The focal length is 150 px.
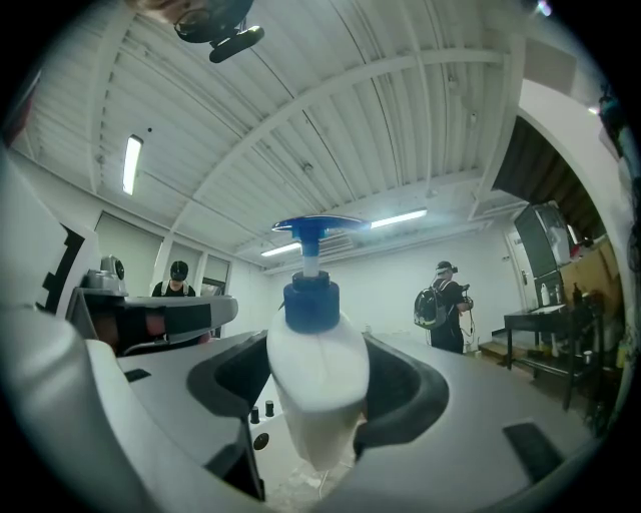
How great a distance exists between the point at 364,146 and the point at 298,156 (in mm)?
813

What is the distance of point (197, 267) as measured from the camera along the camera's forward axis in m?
3.167

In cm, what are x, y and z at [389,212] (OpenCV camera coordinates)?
(134.2, -85.6, 267.2)

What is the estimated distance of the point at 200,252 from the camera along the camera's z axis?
3.298m

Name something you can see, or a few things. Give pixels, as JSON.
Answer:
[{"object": "bottle", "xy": [317, 381]}]

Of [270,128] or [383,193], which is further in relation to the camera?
[383,193]

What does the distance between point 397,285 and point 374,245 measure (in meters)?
1.039

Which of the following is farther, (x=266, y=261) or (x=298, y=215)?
(x=266, y=261)

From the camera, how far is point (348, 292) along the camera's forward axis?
12.155 feet

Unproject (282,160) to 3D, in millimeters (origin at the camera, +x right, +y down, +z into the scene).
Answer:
(-461, -1244, 1718)

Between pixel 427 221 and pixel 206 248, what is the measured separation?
207.89 inches

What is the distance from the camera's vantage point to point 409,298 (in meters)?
2.956

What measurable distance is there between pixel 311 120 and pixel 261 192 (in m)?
1.316

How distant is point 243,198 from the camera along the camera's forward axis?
7.479 ft

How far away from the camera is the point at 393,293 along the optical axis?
3166mm

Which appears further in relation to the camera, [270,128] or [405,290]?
[405,290]

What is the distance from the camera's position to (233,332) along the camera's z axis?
3.472 metres

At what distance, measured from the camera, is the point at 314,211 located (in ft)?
8.788
